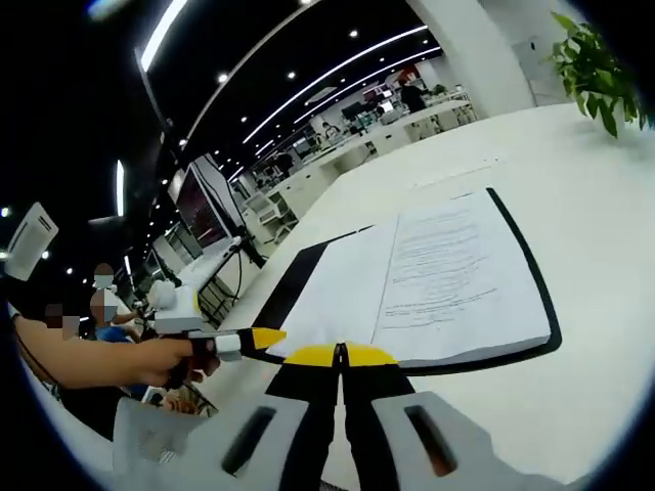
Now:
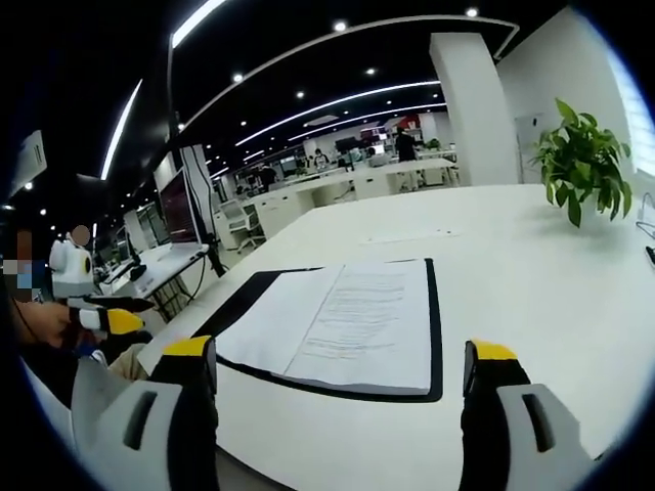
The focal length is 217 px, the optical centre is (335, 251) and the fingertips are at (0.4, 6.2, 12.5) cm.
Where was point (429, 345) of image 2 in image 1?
[533, 280]
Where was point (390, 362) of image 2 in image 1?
[498, 312]
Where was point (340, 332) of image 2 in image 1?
[422, 291]
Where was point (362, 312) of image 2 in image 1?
[440, 260]
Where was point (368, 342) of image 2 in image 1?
[461, 294]
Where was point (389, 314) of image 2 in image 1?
[472, 256]
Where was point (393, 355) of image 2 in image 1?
[499, 303]
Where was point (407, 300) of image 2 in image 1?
[485, 235]
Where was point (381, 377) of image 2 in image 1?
[494, 335]
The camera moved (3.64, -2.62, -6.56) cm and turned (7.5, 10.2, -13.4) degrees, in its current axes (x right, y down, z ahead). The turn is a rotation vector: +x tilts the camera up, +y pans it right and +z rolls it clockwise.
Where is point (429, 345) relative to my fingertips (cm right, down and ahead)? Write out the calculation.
In image 1: (533, 280)
Lens distortion: too large to triangulate
Depth ~ 23.8 cm
Right of the camera ~ 11.8 cm
Down from the camera ~ 12.0 cm
From the fingertips = (right, down, depth) - fingertips = (11.8, 12.0, 23.8) - (0.4, 6.2, 12.5) = (11.4, 5.8, 11.3) cm
Between the fingers? no
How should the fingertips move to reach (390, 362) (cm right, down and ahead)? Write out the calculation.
In image 1: (498, 312)
Lens distortion: too large to triangulate
Depth ~ 23.2 cm
Right of the camera ~ 6.6 cm
Down from the camera ~ 13.6 cm
From the fingertips = (right, down, depth) - fingertips = (6.6, 13.6, 23.2) - (0.4, 6.2, 12.5) = (6.2, 7.4, 10.7) cm
Between the fingers? no
